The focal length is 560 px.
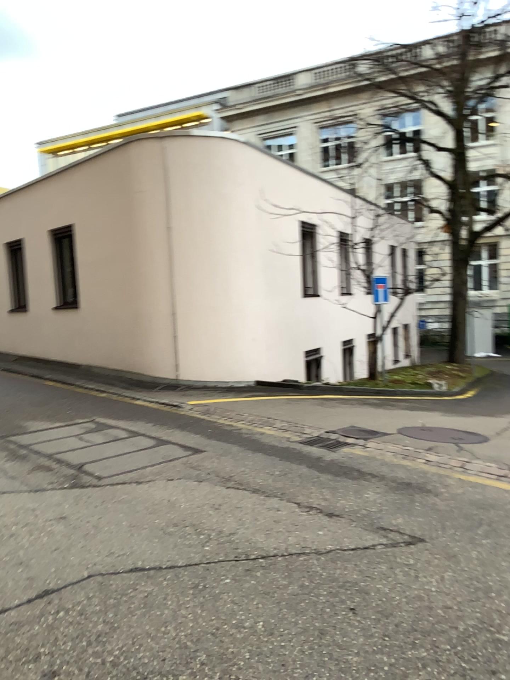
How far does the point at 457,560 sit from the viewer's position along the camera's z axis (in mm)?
3273

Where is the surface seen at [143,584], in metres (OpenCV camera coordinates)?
(-0.60, 1.36, 3.04)

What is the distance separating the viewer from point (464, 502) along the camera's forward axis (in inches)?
167

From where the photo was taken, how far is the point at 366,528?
3.78m

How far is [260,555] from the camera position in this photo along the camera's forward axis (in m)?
3.40

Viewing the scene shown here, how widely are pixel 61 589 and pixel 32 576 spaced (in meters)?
0.26

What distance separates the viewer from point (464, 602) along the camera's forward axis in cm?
283

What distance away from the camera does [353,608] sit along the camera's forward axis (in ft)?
9.18

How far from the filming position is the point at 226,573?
3166 millimetres

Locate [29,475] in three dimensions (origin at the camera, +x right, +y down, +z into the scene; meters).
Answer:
(-1.99, 1.27, 4.99)

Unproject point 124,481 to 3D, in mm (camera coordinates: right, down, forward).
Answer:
(-1116, 1282, 4863)

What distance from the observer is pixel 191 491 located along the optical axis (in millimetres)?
4551

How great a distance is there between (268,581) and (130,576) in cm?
77

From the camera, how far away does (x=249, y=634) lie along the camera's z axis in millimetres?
2600
